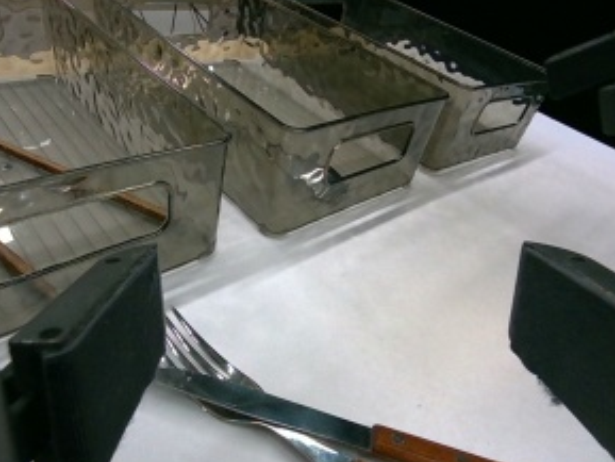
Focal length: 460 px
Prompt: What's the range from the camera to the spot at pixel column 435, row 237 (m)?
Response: approx. 0.327 m

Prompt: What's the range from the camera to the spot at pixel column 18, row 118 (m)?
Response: approx. 0.334 m

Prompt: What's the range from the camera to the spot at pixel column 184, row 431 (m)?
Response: approx. 0.185 m

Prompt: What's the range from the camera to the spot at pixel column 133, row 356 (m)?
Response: approx. 0.079 m

